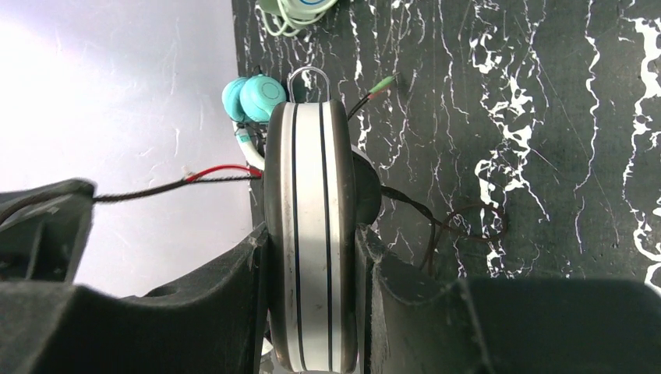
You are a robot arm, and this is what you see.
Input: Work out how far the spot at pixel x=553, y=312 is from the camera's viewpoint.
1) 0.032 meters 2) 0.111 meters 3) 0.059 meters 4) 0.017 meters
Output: 1)
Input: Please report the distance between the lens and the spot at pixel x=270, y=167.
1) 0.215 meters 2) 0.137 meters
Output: 2)
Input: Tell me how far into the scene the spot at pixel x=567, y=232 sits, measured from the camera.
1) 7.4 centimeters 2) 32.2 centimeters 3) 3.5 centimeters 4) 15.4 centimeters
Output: 2)
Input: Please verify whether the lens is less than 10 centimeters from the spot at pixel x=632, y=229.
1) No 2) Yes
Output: 1)
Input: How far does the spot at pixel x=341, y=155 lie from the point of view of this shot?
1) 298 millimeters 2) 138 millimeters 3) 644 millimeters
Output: 2)
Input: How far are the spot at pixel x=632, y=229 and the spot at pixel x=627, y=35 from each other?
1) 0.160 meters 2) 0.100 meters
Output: 1)
